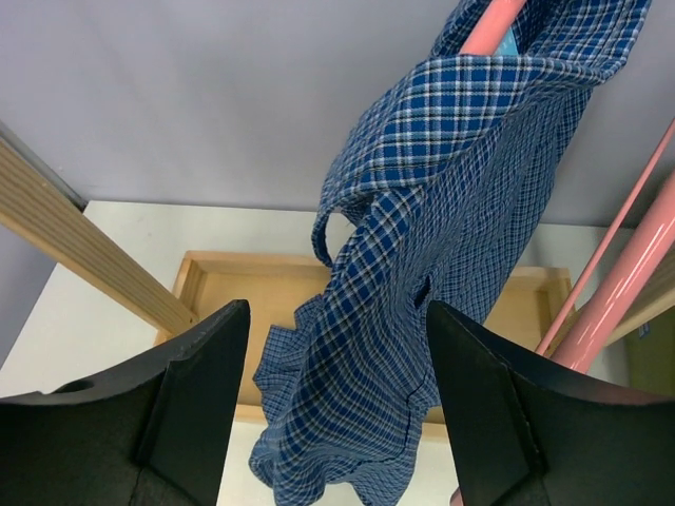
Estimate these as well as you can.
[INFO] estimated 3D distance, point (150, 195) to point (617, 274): 30.2 inches.
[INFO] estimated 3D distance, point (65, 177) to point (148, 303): 15.8 inches.
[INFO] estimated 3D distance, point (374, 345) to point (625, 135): 19.8 inches.
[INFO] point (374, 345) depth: 7.2 inches.
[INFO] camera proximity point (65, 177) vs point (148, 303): Point (148, 303).
